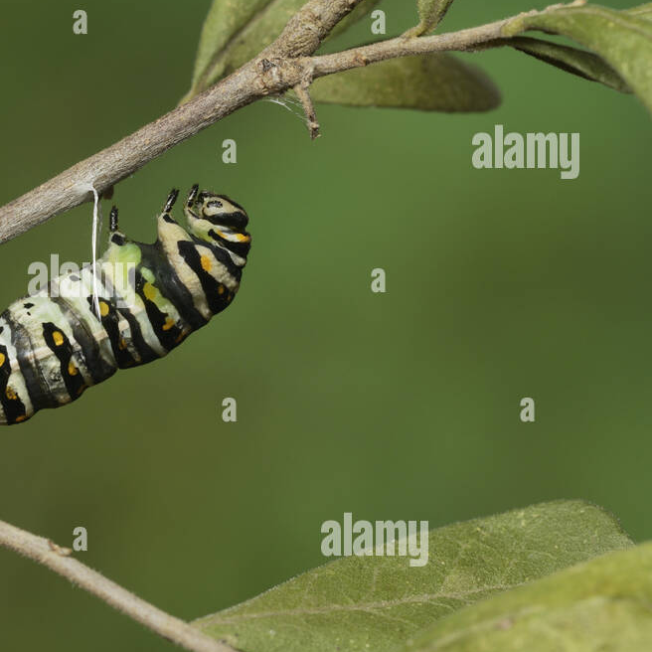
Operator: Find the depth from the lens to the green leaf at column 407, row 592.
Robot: That's 12.0 cm.
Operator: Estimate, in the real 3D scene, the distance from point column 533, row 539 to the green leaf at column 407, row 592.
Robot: I'd say 0.9 cm.
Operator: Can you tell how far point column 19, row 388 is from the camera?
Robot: Approximately 14.3 cm.
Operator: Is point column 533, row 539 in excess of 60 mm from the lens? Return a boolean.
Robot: true
